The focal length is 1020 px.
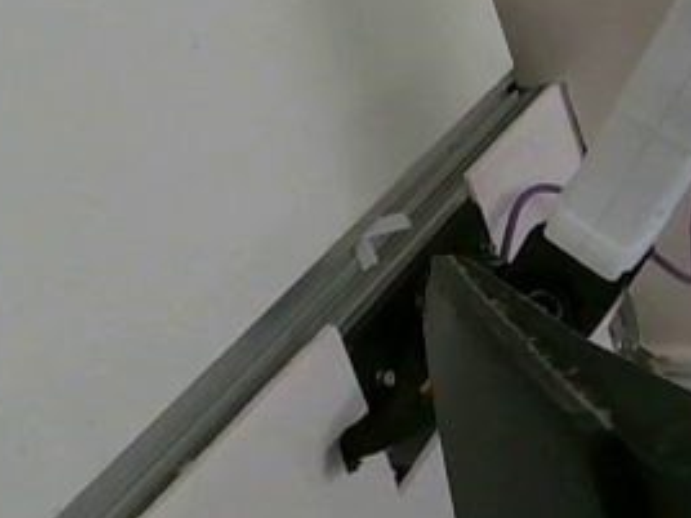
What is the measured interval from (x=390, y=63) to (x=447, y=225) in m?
0.12

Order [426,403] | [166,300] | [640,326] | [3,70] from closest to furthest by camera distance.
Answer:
[3,70] → [166,300] → [426,403] → [640,326]

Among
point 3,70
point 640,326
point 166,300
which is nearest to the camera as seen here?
point 3,70

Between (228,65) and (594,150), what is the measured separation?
0.688 feet

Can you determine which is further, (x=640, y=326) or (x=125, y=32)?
(x=640, y=326)

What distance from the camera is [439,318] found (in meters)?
0.14

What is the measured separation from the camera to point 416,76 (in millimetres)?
732

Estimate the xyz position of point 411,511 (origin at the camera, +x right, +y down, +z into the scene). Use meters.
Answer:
(0.041, 0.166, 0.698)

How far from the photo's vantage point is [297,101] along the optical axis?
0.62 metres

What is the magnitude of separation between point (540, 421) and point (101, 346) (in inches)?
16.54

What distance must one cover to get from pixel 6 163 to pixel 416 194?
34.8 cm

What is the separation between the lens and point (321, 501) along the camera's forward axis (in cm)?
61.9

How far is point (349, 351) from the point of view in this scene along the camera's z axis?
64.5 cm

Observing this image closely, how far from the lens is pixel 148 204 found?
0.52 metres

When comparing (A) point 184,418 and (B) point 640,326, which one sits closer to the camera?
(A) point 184,418

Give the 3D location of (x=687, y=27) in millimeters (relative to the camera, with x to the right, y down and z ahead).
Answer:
(169, -116, 516)

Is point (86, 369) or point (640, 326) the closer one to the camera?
point (86, 369)

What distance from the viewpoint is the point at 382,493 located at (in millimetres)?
673

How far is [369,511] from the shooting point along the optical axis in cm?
65.9

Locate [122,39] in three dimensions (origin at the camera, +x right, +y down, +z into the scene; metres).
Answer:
(-0.115, -0.113, 0.506)

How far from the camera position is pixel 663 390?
9.9 cm

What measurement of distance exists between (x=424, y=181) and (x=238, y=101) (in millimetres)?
204

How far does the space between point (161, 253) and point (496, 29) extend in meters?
0.42
